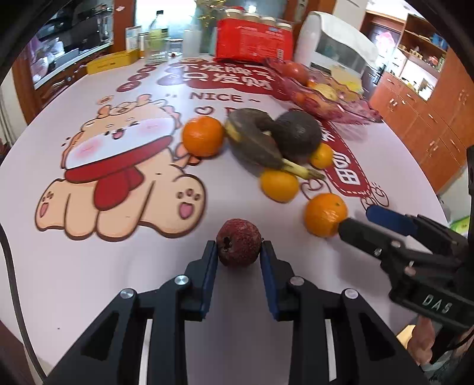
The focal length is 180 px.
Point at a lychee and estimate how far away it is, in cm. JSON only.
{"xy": [238, 246], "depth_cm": 11.0}
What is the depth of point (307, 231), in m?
0.160
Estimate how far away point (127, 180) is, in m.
0.157
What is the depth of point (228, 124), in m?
0.161
